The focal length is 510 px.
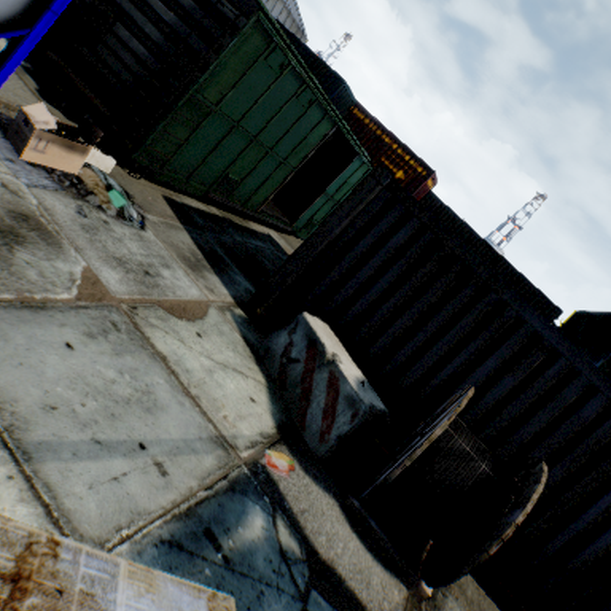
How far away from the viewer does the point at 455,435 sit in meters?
5.45

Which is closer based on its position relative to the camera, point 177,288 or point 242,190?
point 177,288

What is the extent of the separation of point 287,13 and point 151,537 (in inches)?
2250

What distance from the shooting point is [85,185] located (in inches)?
274

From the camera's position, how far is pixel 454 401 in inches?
232

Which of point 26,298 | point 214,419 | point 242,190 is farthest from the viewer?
point 242,190

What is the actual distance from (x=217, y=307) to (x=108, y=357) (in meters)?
2.77

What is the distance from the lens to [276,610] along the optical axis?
12.5ft

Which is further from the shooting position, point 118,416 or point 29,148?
point 29,148

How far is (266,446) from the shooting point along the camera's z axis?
5.40 meters

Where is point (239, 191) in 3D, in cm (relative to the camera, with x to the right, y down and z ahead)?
(-154, -272, 1182)

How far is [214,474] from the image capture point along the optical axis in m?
4.41

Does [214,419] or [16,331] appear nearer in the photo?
[16,331]

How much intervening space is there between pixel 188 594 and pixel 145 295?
3358mm

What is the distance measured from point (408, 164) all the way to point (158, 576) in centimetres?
2423

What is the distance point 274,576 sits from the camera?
13.3 ft

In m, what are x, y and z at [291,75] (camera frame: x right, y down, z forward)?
(-0.26, -4.55, 9.65)

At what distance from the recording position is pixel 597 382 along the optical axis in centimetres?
638

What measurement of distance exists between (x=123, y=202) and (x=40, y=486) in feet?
17.3

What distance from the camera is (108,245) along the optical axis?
6.13m

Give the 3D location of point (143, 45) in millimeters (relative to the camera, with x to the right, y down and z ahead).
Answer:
(-2753, -4471, 8421)

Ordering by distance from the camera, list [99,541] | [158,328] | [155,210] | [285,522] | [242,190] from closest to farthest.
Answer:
1. [99,541]
2. [285,522]
3. [158,328]
4. [155,210]
5. [242,190]

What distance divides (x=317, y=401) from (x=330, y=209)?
1169cm
